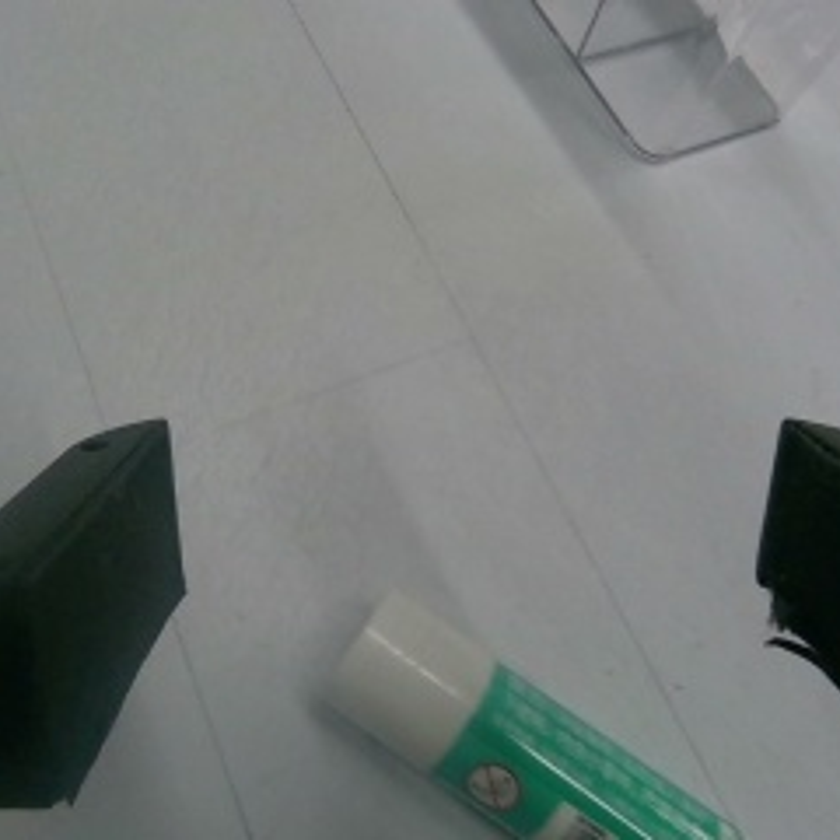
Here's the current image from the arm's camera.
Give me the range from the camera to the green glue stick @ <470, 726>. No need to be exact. 14 centimeters
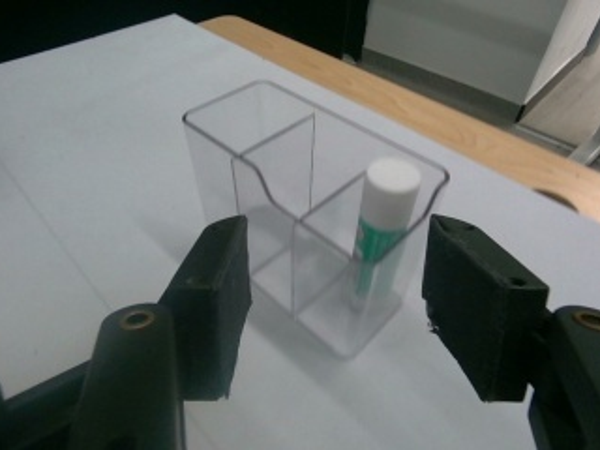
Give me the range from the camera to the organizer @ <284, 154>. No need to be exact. 22 centimeters
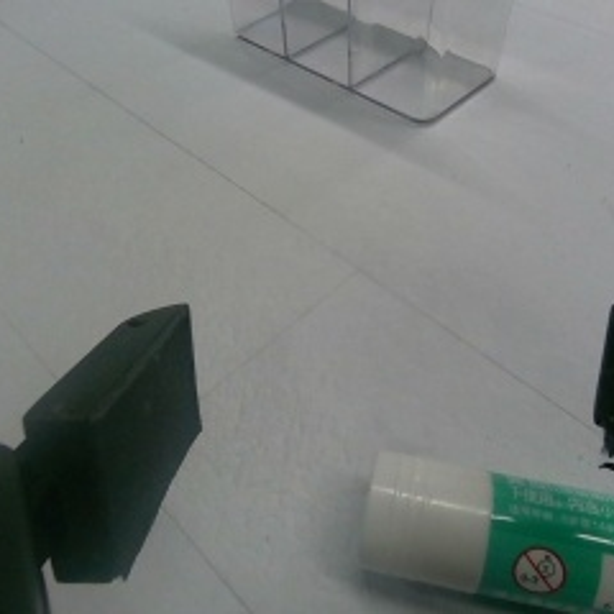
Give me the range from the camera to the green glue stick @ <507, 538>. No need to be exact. 11 centimeters
